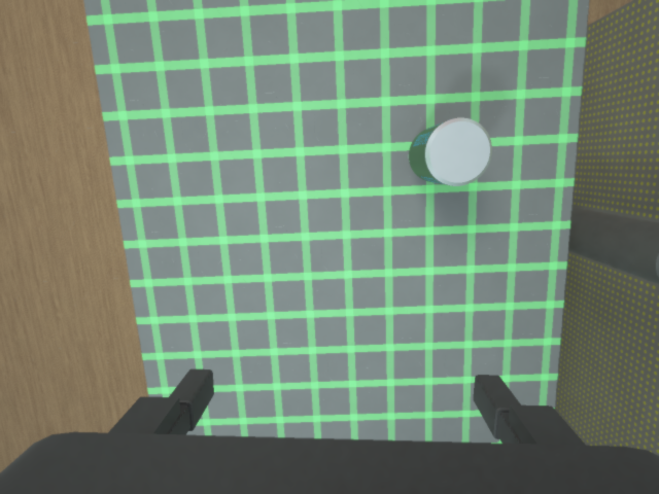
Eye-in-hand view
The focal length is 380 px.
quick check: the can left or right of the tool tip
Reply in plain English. It's right for the can.
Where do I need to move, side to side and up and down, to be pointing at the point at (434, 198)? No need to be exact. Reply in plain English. The offset is 13 cm right and 4 cm up.
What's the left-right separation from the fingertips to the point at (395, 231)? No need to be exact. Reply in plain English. About 8 cm right.
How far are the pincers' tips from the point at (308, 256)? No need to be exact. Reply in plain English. About 41 cm straight-line.
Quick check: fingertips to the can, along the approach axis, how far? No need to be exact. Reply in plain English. Roughly 30 cm.
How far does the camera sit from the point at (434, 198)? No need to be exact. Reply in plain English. Looks like 54 cm.
